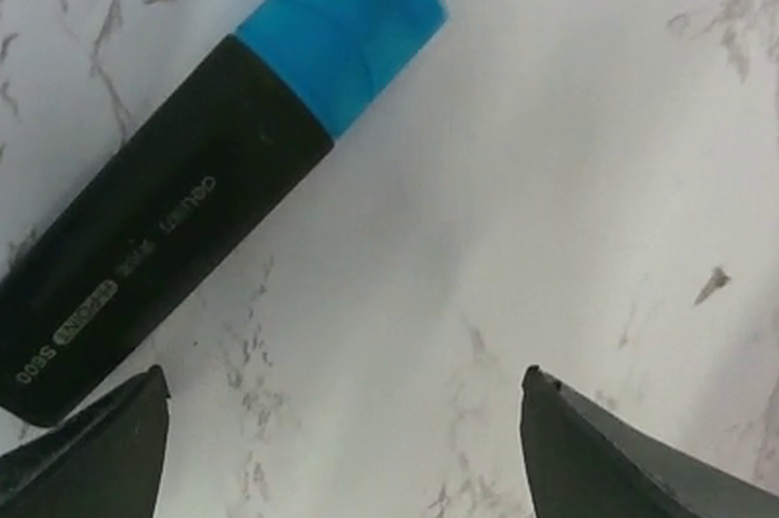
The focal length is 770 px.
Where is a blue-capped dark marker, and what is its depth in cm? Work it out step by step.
Position in the image: (265, 106)
Edge pixels: (143, 124), (253, 227)
Span in the image = √((253 - 143)² + (227 - 124)²) = 151 px
Physical span ≈ 2.5 cm
Depth = focal length · physical span / span in the image = 770 · 2.5 / 151 = 12.7 cm
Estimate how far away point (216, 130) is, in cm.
12.5
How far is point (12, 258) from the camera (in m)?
0.134
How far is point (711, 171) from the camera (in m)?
0.205
